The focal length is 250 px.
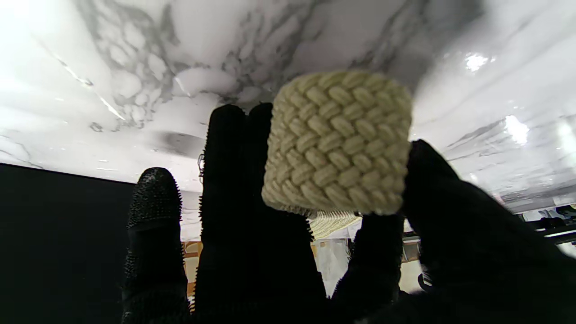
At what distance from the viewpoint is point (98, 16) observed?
0.205 feet

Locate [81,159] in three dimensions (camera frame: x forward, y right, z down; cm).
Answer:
(13.4, -11.0, -0.3)

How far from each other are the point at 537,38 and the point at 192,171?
0.18 metres

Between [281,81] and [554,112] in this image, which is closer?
[281,81]

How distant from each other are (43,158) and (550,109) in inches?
10.88

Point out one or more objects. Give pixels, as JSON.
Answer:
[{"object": "small roll", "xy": [337, 142]}]

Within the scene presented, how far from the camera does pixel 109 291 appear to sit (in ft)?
0.48

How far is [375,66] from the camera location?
3.55 inches

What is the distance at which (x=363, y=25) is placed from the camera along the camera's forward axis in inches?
2.91

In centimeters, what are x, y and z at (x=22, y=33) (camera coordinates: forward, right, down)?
(6.4, -7.0, -3.5)

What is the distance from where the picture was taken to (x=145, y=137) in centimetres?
11.9

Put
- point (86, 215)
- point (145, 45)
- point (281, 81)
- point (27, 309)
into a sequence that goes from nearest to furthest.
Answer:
point (145, 45) → point (281, 81) → point (27, 309) → point (86, 215)

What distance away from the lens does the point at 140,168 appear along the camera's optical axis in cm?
15.2

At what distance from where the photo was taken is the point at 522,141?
0.571 feet

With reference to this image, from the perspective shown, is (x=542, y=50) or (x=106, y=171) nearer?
(x=542, y=50)

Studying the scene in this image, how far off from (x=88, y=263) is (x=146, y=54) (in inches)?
5.29

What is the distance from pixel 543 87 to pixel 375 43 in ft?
0.32

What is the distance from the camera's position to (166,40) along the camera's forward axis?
0.235 ft
